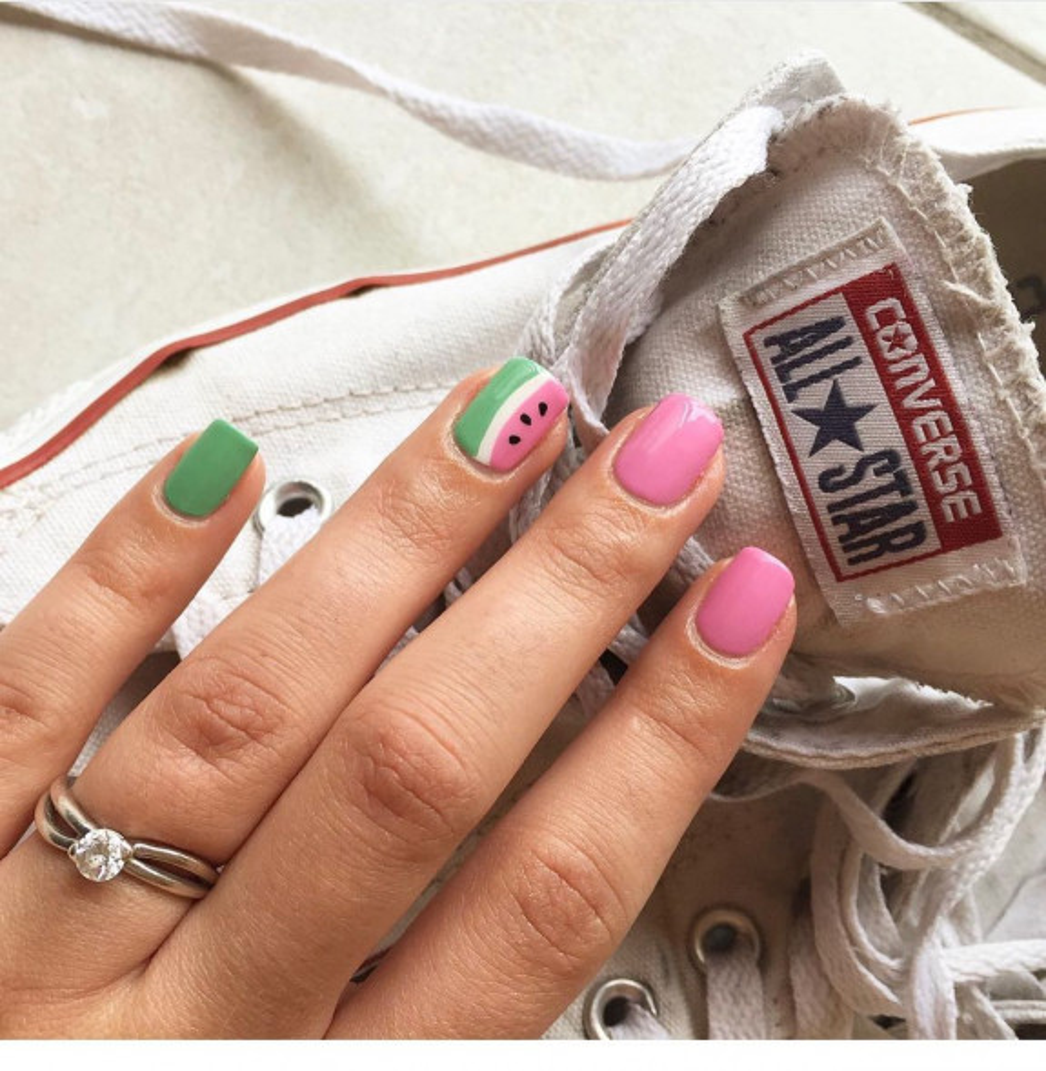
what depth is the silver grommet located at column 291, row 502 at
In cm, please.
~22.1 centimetres
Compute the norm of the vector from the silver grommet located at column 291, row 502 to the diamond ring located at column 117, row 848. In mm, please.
~58 millimetres
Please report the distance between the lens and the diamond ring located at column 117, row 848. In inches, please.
~7.0 inches
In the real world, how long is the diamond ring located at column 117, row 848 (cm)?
~2.0 centimetres
